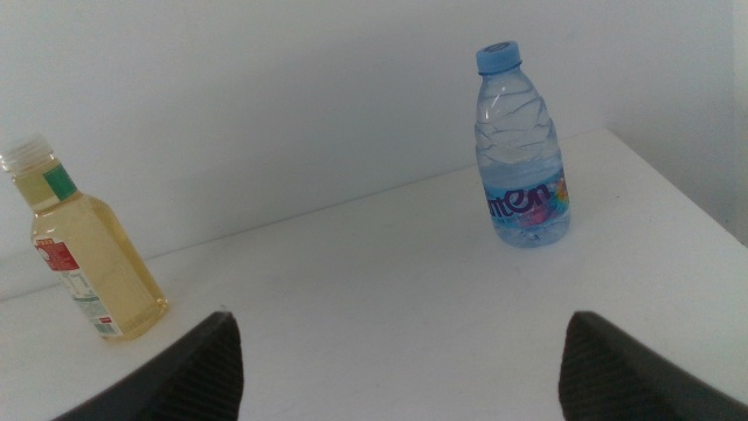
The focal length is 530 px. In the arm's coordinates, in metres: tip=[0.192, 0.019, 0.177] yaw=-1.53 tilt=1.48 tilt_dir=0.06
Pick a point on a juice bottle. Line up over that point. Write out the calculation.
Juice bottle: pixel (88, 252)
Spot straight below the gripper: below the image
Gap right in the image ≈ -0.297 m
Gap up in the image ≈ 0.321 m
Image right, in the arm's axes = (cos(yaw), sin(yaw)) = (cos(-1.53), sin(-1.53)) = (0.041, -0.999)
Image up, in the arm's axes = (-sin(yaw), cos(yaw)) = (0.999, 0.041)
Move = gap right * image right + gap up * image up = -0.297 * (0.041, -0.999) + 0.321 * (0.999, 0.041) = (0.309, 0.310) m
Goal = tip + move = (0.192, 0.019) + (0.309, 0.310) = (0.501, 0.329) m
Length of the move = sqrt(0.309^2 + 0.310^2) = 0.438 m
Lined up to begin with (within 0.02 m)? 0.438 >= 0.02, so no
